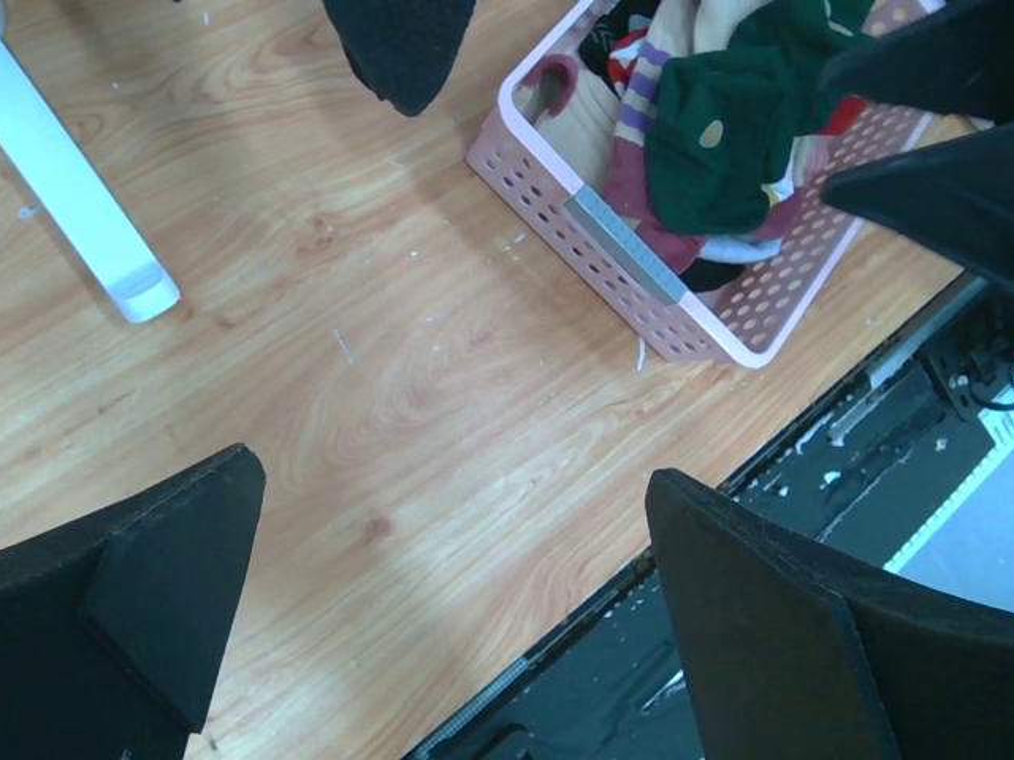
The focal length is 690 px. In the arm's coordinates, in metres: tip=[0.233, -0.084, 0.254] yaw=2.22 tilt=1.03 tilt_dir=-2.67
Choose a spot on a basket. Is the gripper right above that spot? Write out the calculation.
Basket: pixel (590, 241)
Where the gripper would land: (323, 471)
Gap right in the picture: about 0.140 m
Gap up in the picture: about 0.133 m
Picture right, in the arm's axes = (cos(yaw), sin(yaw)) = (cos(2.22), sin(2.22)) = (-0.605, 0.797)
Picture up, in the arm's axes = (-sin(yaw), cos(yaw)) = (-0.797, -0.605)
Move = gap right * picture right + gap up * picture up = 0.140 * (-0.605, 0.797) + 0.133 * (-0.797, -0.605) = (-0.191, 0.031) m
Target = tip + move = (0.233, -0.084) + (-0.191, 0.031) = (0.042, -0.053) m
Length of the move = sqrt((-0.191)^2 + 0.031^2) = 0.193 m
Lined up (within 0.02 m)? 0.193 >= 0.02, so no
